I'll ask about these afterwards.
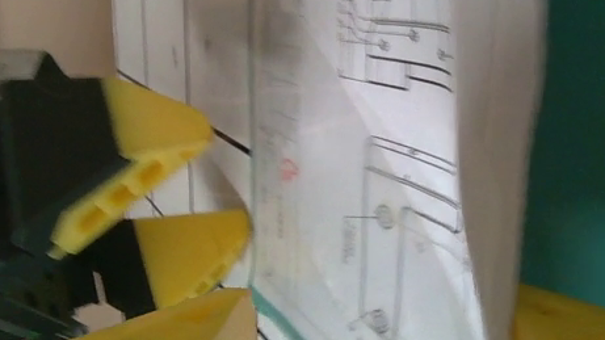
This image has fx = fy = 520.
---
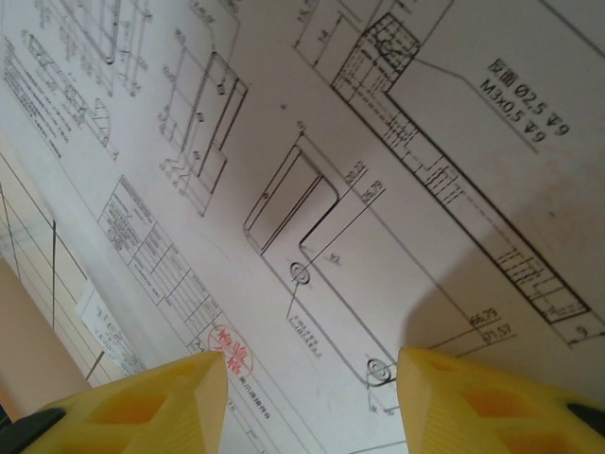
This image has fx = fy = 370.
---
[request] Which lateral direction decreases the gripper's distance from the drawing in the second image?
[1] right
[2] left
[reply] [2] left
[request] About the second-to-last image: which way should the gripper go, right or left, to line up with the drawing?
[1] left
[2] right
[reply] [2] right
